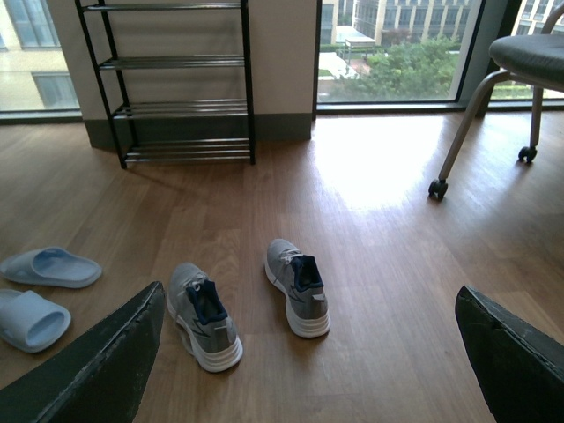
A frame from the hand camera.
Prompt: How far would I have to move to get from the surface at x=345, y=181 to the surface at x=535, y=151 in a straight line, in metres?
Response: 0.78 m

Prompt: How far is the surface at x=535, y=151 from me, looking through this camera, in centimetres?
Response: 135 cm

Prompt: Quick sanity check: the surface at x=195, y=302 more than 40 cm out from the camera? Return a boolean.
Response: true

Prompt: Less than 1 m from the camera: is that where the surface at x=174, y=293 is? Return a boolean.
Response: true

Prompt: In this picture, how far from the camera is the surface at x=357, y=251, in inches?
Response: 35 in

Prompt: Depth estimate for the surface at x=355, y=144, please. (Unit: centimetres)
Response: 150 cm

